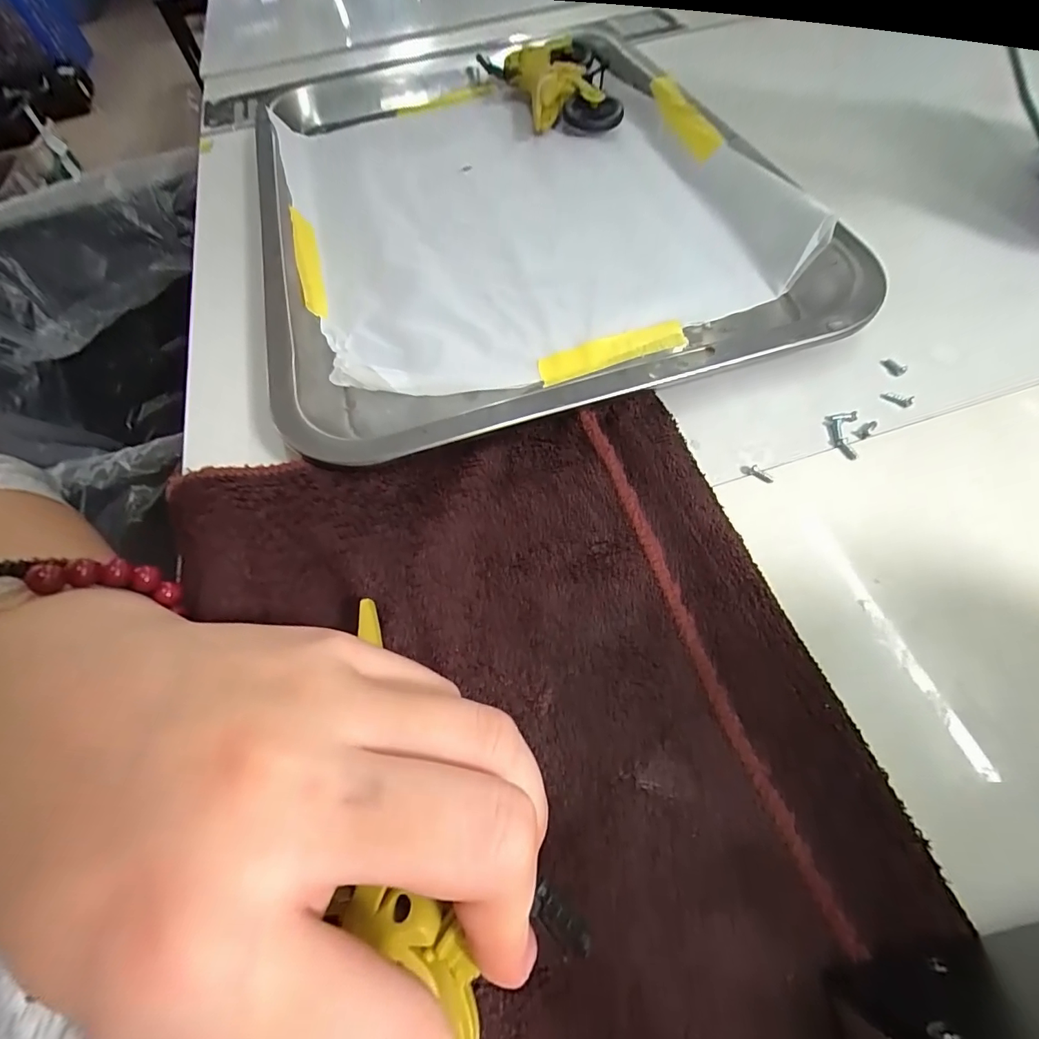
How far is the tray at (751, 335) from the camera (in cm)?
26.2
